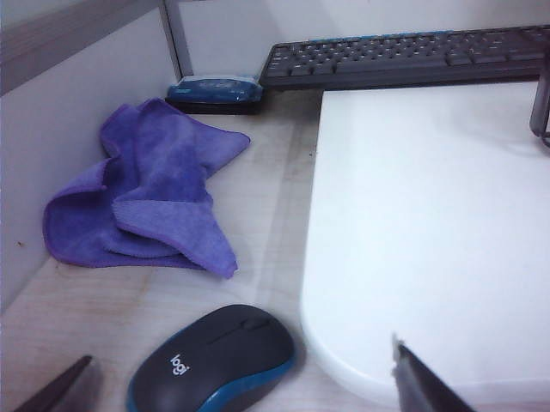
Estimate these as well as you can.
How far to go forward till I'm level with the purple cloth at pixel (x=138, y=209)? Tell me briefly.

197 mm ahead.

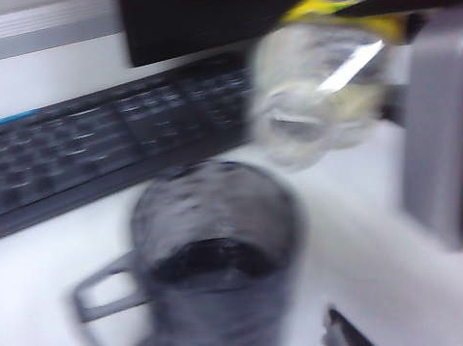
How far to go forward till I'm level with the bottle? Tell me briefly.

107 mm ahead.

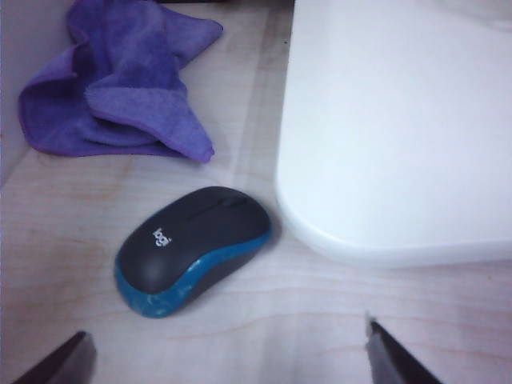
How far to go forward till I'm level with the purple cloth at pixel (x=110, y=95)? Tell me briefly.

213 mm ahead.

